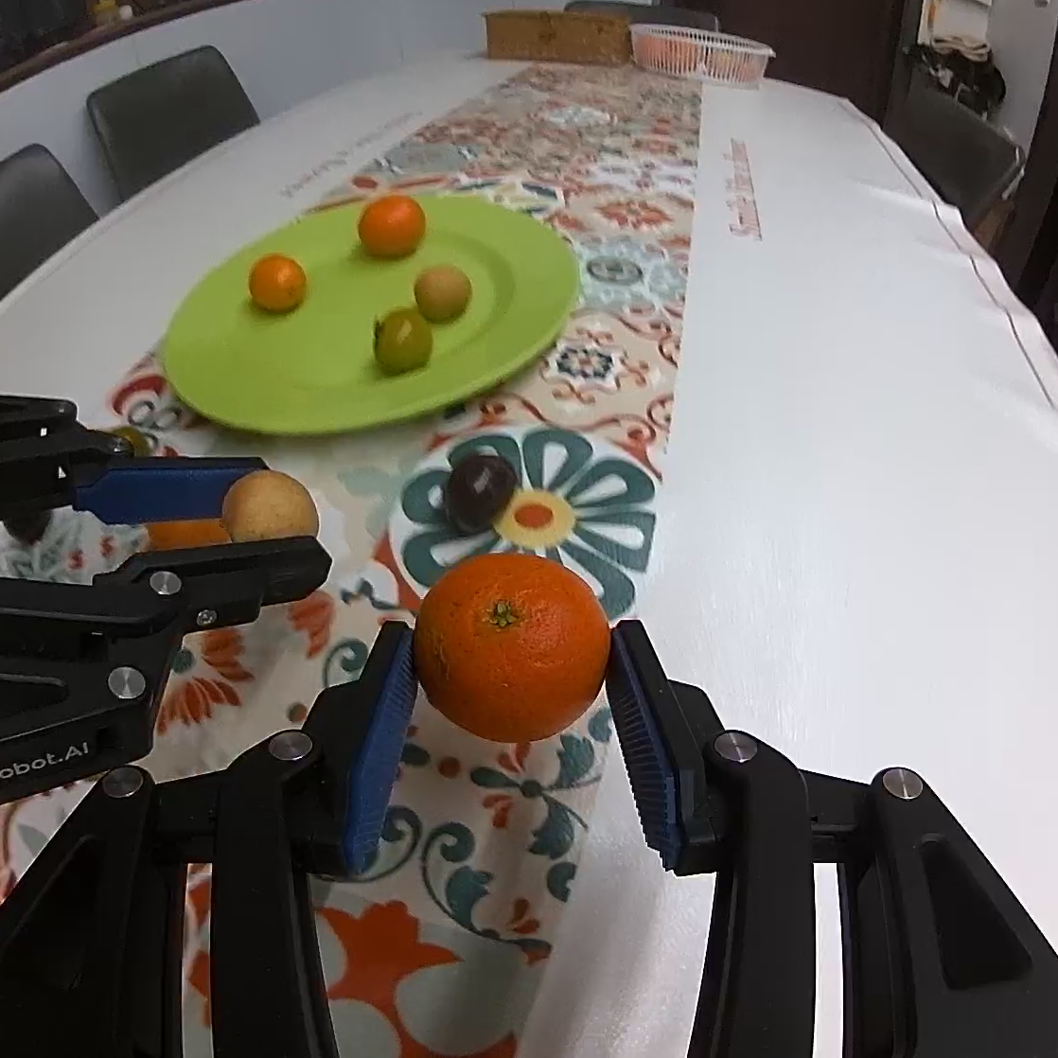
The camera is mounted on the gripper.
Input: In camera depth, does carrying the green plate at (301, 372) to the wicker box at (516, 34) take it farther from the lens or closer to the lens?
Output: farther
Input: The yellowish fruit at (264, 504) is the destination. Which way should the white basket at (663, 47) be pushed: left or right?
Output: left
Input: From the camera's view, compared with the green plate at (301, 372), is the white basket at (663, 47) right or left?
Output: right
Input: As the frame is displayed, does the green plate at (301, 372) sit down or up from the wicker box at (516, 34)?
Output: down
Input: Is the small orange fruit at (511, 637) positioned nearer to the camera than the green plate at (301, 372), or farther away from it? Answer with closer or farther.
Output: closer
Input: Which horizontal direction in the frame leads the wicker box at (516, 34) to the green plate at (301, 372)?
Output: left
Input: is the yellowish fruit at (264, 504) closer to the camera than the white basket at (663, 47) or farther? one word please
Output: closer
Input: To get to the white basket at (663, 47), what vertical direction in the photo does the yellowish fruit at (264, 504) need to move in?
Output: up
